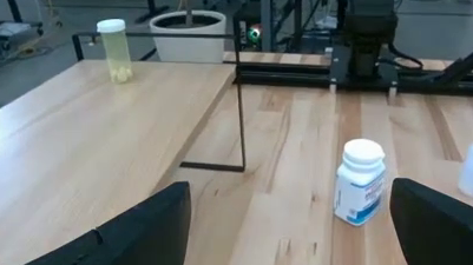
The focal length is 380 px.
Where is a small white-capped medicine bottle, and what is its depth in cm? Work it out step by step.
Location: (360, 176)
Endpoints: (357, 225), (363, 139)
Size in the image = sqrt((363 - 357)^2 + (225 - 139)^2) = 86 px
Real size ≈ 9.3 cm
Depth = focal length * real size / size in the image = 380 * 9.3 / 86 = 41.1 cm
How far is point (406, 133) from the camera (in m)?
0.579
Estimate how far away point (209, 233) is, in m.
0.412
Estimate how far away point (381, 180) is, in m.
0.402
